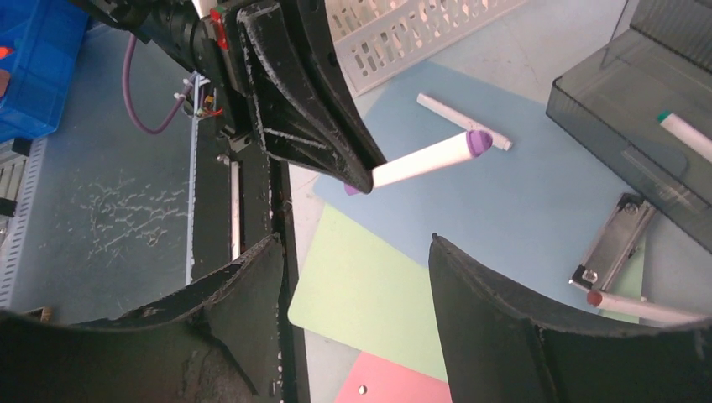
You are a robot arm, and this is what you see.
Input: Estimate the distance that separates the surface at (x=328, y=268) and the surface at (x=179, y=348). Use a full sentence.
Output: As the crow flies, the surface at (x=328, y=268) to the surface at (x=179, y=348) is 0.339 meters.
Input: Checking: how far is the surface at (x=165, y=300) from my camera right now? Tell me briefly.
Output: The depth of the surface at (x=165, y=300) is 0.085 meters.
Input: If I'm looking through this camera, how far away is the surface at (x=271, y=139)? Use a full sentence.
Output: The estimated depth of the surface at (x=271, y=139) from the camera is 0.250 meters.
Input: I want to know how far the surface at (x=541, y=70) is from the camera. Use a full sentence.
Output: The distance from the camera to the surface at (x=541, y=70) comes out to 0.399 meters.
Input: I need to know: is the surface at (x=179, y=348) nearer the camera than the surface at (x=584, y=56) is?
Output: Yes
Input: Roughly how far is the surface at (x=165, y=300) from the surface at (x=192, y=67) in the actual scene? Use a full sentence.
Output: Taking depth into account, the surface at (x=165, y=300) and the surface at (x=192, y=67) are 0.213 meters apart.
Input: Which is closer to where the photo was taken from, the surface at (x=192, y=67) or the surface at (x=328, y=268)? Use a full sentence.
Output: Comparing the surface at (x=192, y=67) with the surface at (x=328, y=268), the nearer to the camera is the surface at (x=192, y=67).
